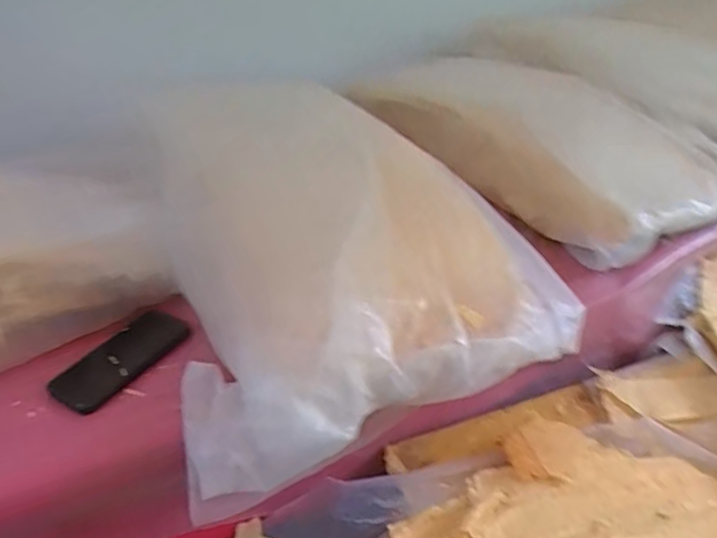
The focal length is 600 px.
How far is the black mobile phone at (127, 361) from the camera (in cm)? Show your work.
Opposite edges: (61, 403), (179, 318)
True span across the line of sight ≈ 17.7 cm
Span in pixels = √((179 - 61)² + (403 - 318)²) = 145 px
Distance from the camera = focal length × true span / span in pixels = 600 × 17.7 / 145 = 73.2 cm
